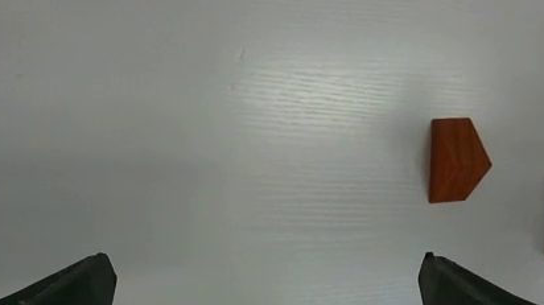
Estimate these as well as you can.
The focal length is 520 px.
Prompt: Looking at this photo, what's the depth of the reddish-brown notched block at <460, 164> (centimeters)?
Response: Around 33.2 cm.

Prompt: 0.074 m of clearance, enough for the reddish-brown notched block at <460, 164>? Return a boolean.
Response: true

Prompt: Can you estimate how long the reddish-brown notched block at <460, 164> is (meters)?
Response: Somewhere around 0.055 m.

